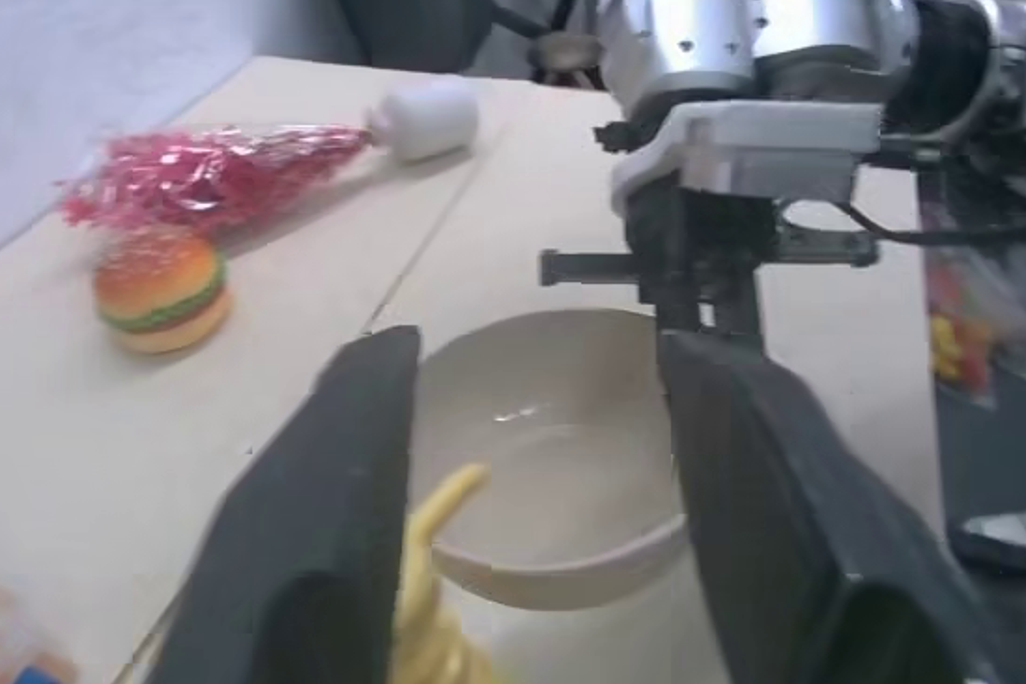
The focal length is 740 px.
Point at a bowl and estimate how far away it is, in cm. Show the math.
Pixel: (548, 397)
Edges: (518, 317), (563, 609)
Size in pixels = sqrt((563 - 518)^2 + (609 - 317)^2) = 295 px
True size ≈ 10.1 cm
Depth = focal length * true size / size in pixels = 740 * 10.1 / 295 = 25.3 cm
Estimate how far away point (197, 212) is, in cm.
57.0
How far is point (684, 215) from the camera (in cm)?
24.8
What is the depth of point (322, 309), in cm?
52.7
